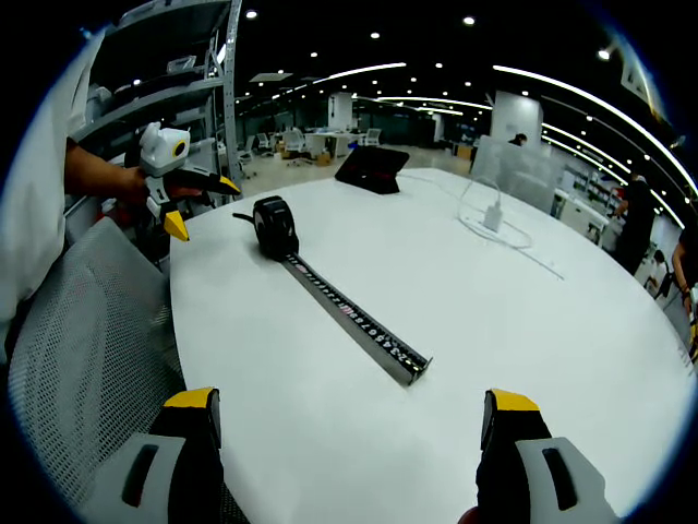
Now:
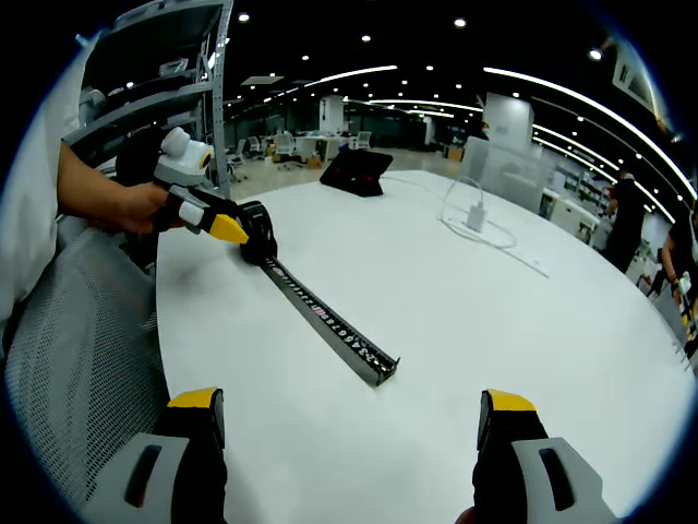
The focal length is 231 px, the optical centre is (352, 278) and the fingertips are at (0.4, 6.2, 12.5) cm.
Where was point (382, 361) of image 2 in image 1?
[414, 360]
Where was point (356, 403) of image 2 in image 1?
[379, 401]
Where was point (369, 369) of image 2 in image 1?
[401, 368]
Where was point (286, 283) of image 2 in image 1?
[310, 280]
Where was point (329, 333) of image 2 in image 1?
[359, 332]
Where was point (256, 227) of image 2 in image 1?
[278, 223]
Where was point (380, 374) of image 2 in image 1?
[413, 374]
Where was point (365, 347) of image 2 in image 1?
[397, 347]
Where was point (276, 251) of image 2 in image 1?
[298, 247]
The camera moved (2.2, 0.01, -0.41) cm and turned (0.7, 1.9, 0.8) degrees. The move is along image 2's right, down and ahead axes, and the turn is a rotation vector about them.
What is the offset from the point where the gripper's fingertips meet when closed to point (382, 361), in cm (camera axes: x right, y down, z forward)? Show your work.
Same point in image 1: (414, 360)
Lens distortion: too large to triangulate
Depth by eye ≈ 19.3 cm
Right of the camera ≈ 2.7 cm
Down from the camera ≈ 7.3 cm
Offset = (right, down, depth) - fingertips = (2.7, 7.3, 19.3) - (0.4, 6.2, 12.5) = (2.3, 1.1, 6.8) cm
Between the fingers? no
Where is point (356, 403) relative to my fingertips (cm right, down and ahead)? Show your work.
Same point in image 1: (379, 401)
Lens distortion: too large to triangulate
Depth by eye ≈ 17.5 cm
Right of the camera ≈ 0.3 cm
Down from the camera ≈ 10.5 cm
Offset = (right, down, depth) - fingertips = (0.3, 10.5, 17.5) - (0.4, 6.2, 12.5) = (-0.1, 4.3, 5.0) cm
Between the fingers? no
